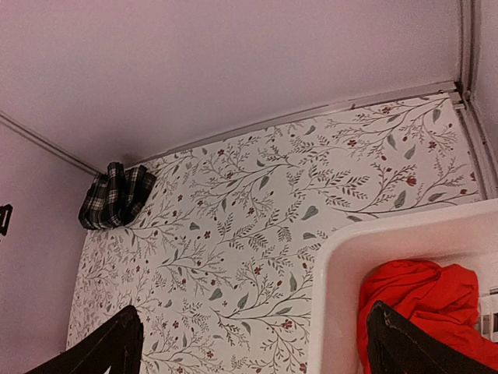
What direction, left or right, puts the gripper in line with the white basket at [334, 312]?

right

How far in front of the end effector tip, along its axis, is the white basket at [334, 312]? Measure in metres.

0.08 metres

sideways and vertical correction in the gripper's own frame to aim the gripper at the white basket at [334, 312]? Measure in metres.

0.08 metres to the right, 0.11 metres down

